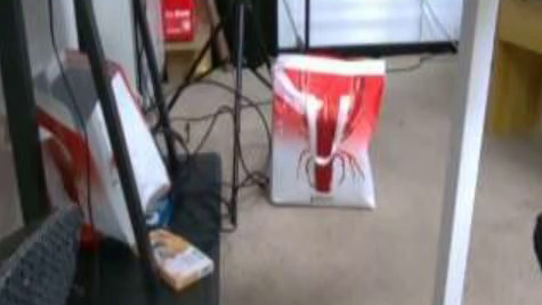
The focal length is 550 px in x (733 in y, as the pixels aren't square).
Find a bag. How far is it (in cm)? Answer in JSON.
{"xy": [325, 97], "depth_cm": 151.6}
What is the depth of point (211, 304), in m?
1.099
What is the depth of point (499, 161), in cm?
185.1
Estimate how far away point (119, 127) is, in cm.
103.1
